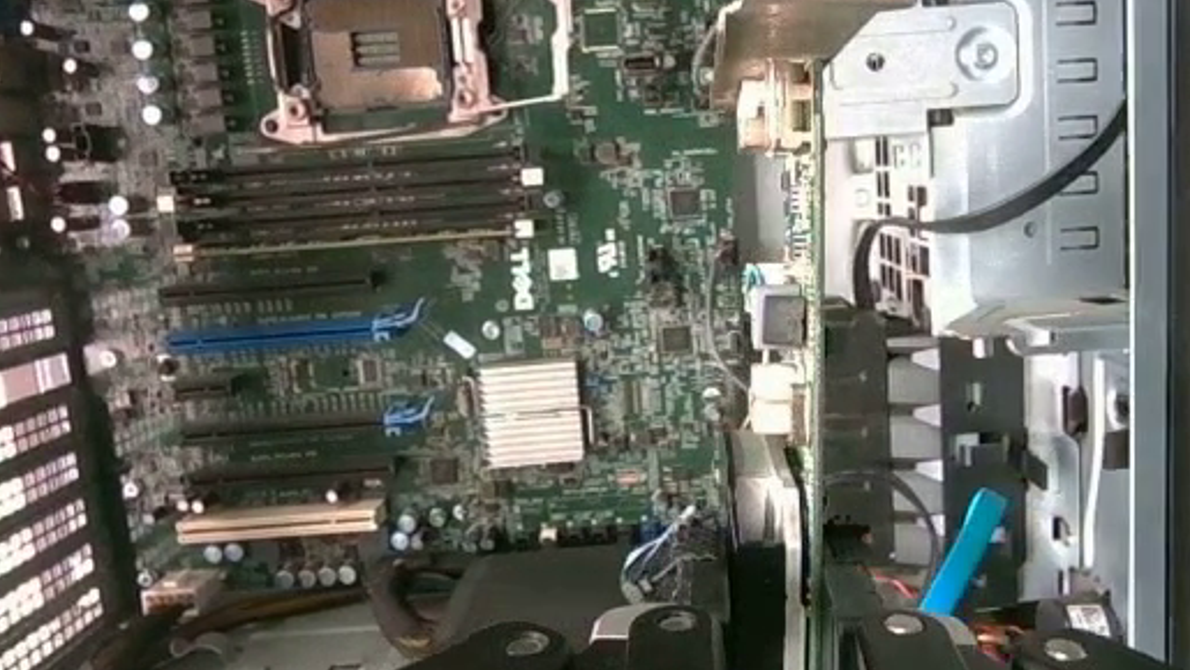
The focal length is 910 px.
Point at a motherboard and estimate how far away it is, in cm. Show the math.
Location: (389, 151)
Opposite edges: (49, 227), (731, 170)
Size in pixels = √((731 − 49)² + (227 − 170)²) = 684 px
Real size ≈ 28.1 cm
Distance = focal length × real size ÷ size in pixels = 910 × 28.1 ÷ 684 = 37.4 cm
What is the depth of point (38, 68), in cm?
36.6
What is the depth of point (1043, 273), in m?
0.31
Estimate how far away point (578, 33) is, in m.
0.38
